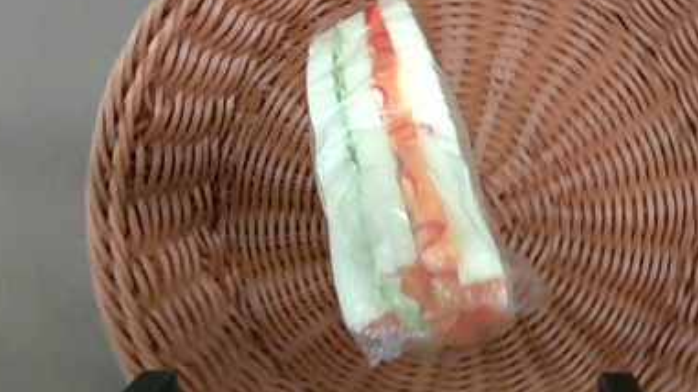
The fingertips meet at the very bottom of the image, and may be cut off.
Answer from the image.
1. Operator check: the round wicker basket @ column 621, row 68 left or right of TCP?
Right.
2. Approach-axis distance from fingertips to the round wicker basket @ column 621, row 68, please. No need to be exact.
16 cm.
